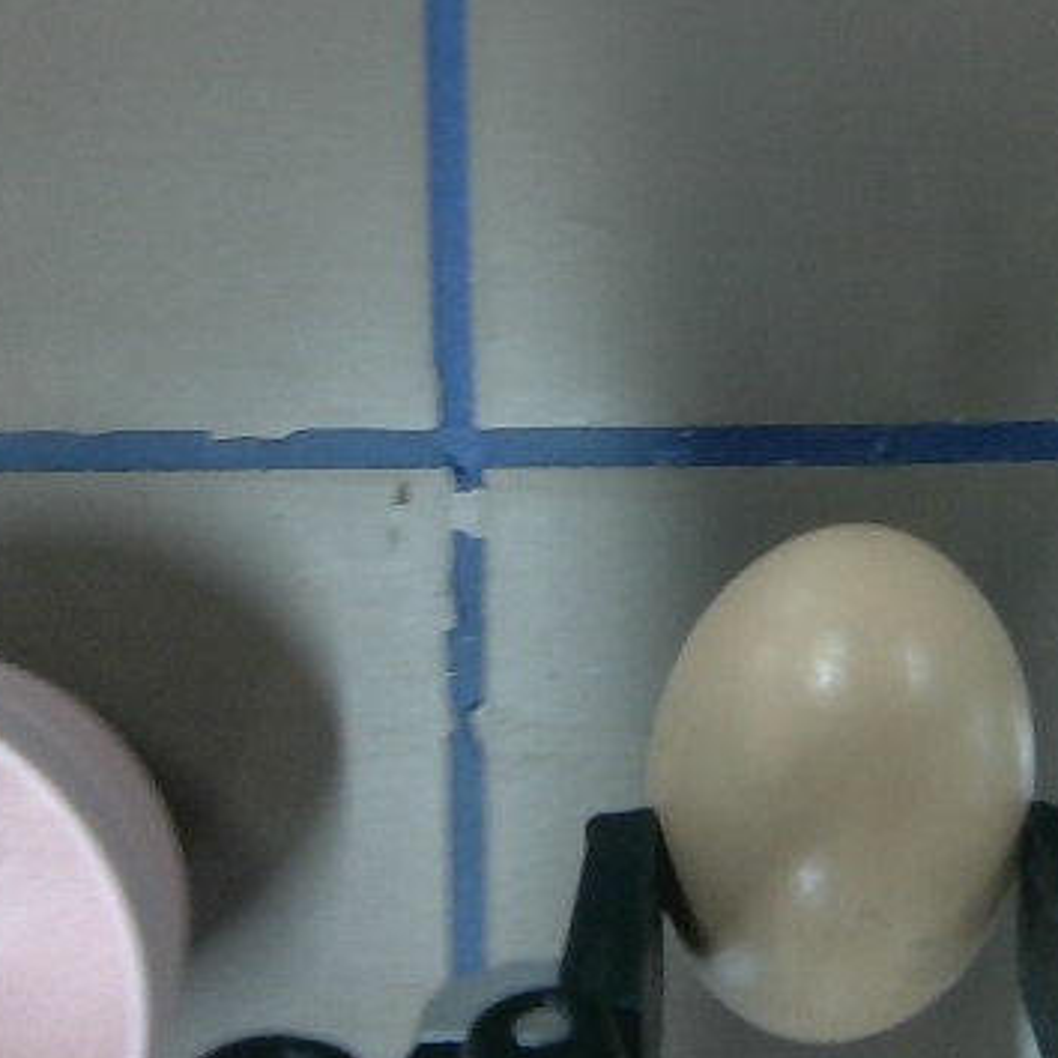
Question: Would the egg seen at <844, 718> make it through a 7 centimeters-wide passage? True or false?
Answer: true

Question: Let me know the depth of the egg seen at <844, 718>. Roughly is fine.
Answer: 15 centimeters

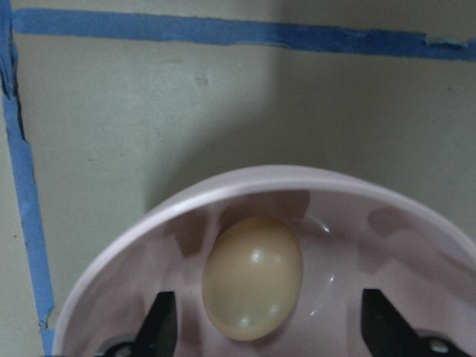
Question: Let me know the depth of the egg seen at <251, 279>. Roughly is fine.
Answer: 14 centimeters

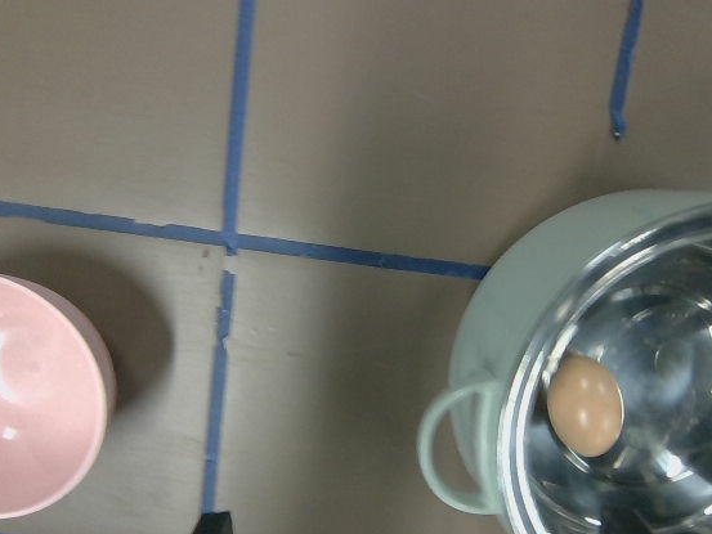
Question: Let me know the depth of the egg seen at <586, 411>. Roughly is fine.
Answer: 35 centimeters

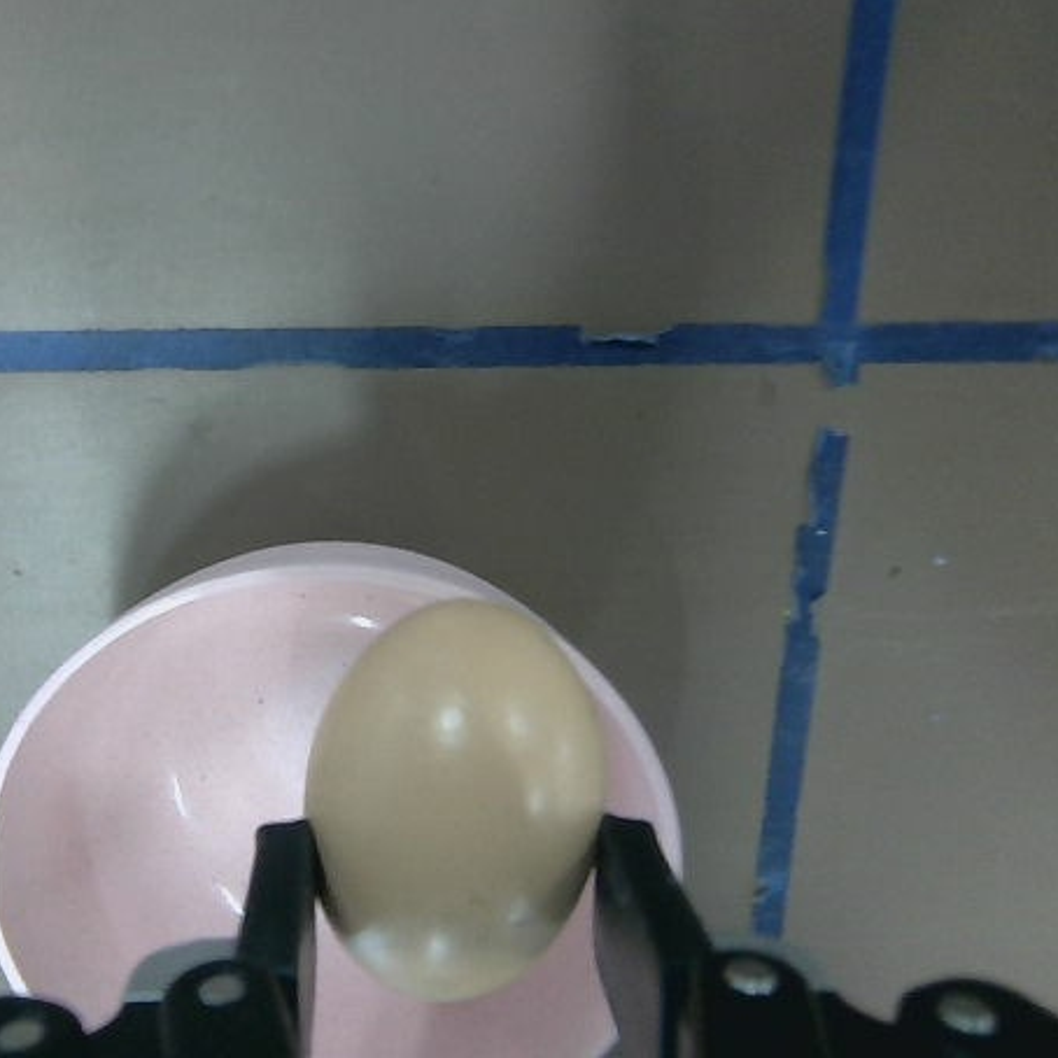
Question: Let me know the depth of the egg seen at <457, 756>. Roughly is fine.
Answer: 14 centimeters

